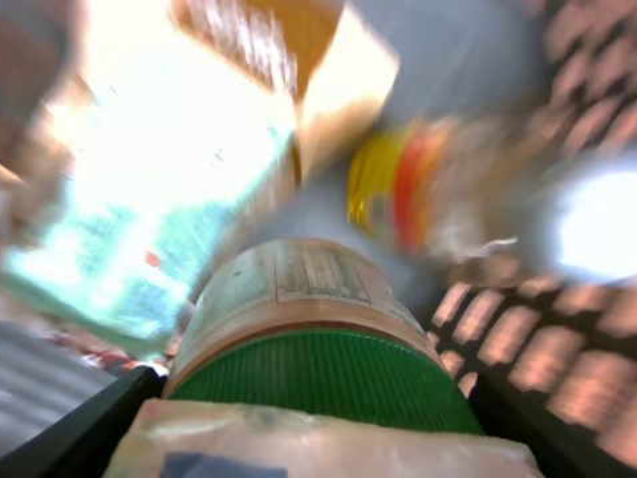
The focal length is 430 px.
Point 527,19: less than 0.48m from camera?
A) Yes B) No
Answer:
A)
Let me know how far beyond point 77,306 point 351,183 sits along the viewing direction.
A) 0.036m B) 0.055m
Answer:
B)
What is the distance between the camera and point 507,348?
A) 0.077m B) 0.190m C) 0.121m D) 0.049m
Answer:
B)
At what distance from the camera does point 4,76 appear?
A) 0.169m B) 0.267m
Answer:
A)
